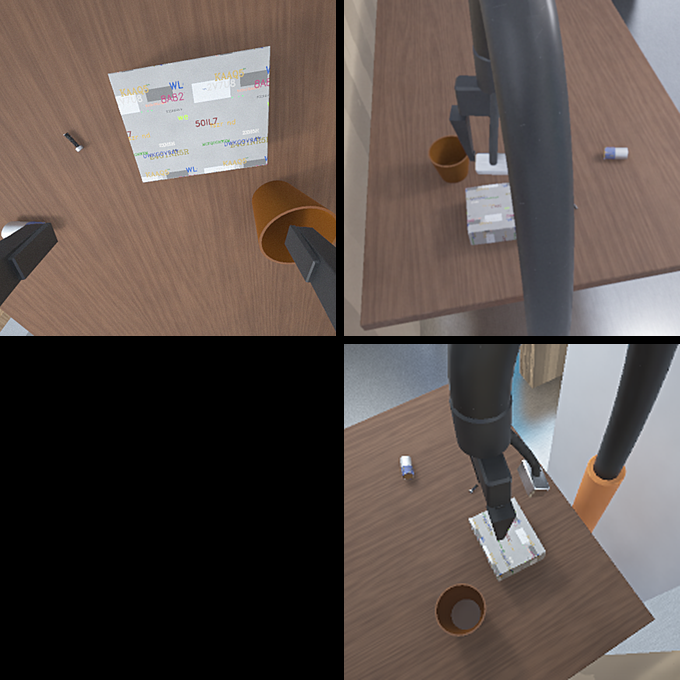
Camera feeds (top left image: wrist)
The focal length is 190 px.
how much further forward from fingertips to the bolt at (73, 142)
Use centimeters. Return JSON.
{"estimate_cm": 15.3}

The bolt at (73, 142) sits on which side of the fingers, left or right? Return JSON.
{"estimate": "left"}

